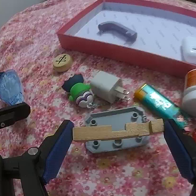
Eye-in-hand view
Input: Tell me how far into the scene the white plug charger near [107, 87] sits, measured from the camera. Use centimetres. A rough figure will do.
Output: The white plug charger near [107, 87] sits about 16cm away.
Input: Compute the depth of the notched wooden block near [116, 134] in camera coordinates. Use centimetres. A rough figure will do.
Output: Maybe 11cm.
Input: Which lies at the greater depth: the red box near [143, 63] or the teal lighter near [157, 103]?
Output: It's the red box.
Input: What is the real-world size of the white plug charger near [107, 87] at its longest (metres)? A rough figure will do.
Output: That's around 0.05m.
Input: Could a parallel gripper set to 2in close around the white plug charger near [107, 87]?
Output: Yep
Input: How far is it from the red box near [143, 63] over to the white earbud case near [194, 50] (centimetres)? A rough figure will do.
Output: It comes to 8cm.
